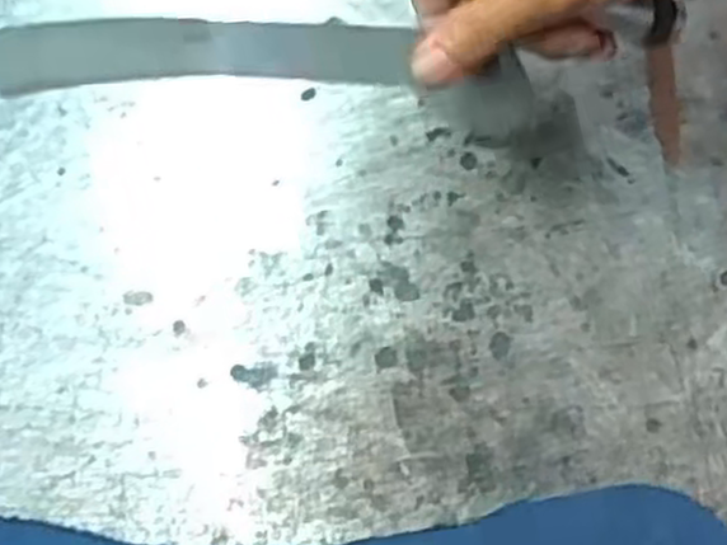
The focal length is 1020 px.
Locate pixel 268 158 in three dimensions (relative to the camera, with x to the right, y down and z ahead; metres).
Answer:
(-0.046, -0.058, 0.519)

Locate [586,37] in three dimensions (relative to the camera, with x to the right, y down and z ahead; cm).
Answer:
(9.6, -10.1, 42.5)

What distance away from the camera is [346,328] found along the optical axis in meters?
0.477

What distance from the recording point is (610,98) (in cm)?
49.6

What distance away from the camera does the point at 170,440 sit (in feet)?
1.536

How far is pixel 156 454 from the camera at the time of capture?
46.6 cm

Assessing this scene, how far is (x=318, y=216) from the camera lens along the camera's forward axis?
501 mm

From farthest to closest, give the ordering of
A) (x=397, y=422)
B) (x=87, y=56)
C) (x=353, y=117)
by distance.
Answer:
(x=353, y=117)
(x=397, y=422)
(x=87, y=56)

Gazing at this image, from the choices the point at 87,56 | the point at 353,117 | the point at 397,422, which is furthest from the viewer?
the point at 353,117

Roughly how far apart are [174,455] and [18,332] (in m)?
0.101

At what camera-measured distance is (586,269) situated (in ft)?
1.531

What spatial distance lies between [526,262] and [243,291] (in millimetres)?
135

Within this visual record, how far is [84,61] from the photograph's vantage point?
0.400 m

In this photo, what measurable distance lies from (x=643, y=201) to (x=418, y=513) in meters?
0.177

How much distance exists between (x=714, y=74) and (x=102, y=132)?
31.4 centimetres

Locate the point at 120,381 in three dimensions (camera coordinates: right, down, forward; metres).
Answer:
(-0.108, 0.049, 0.483)

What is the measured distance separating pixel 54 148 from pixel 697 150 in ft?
1.065

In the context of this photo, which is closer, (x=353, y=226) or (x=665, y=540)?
(x=665, y=540)

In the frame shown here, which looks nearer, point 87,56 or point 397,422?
point 87,56

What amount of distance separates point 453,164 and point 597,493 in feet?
0.567

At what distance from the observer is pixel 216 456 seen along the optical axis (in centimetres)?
46.2

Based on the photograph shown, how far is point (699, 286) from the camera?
452 millimetres

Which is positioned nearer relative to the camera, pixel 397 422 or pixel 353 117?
pixel 397 422
